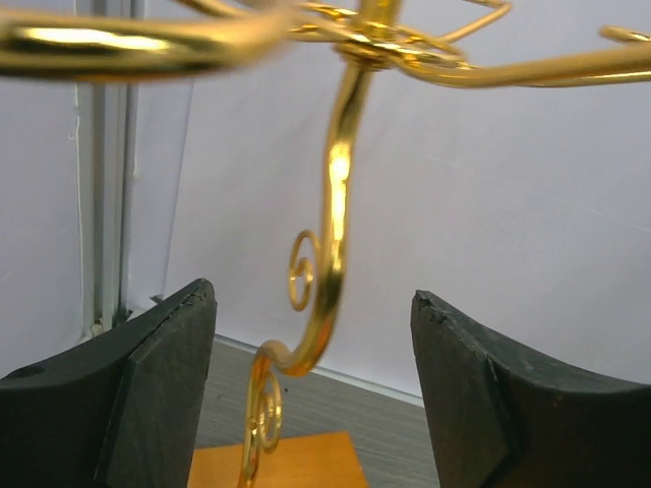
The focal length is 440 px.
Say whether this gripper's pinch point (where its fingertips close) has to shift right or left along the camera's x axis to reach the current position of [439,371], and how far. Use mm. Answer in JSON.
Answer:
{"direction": "right", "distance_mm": 33}

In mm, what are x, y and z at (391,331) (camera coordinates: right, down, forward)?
(62, 83, 417)

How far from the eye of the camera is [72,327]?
0.40 m

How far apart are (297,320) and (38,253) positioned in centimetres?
22.2

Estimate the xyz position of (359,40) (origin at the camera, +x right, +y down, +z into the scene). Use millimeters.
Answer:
(10, -60, 128)

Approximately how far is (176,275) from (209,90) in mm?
179

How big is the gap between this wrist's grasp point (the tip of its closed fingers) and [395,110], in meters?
0.21

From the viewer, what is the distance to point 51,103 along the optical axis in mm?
278

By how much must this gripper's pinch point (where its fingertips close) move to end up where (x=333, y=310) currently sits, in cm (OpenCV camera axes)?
(0.6, 0.4, 0.1)

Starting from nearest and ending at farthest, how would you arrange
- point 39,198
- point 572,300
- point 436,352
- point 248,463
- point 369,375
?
point 436,352
point 248,463
point 39,198
point 572,300
point 369,375

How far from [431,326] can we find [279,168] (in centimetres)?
24.8

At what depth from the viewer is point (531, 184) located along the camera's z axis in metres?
0.33

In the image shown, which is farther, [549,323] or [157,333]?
[549,323]

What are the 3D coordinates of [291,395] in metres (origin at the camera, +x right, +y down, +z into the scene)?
(-0.031, 0.139, 0.400)

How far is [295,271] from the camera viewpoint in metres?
0.39

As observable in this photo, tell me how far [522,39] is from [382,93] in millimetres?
94

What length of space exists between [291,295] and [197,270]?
92 millimetres

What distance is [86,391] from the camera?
0.07m

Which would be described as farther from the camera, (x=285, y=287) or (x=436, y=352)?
(x=285, y=287)

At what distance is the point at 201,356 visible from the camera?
0.13m

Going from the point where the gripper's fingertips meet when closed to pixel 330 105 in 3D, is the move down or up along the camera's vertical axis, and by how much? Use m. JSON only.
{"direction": "up", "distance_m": 0.119}

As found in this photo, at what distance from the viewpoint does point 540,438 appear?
0.209 feet

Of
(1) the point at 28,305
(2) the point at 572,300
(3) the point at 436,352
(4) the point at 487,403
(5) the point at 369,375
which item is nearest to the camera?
(4) the point at 487,403

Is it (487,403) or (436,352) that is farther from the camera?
(436,352)

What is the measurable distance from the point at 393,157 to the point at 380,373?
0.745ft

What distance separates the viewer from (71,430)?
6.2 centimetres

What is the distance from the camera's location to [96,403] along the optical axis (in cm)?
6.9
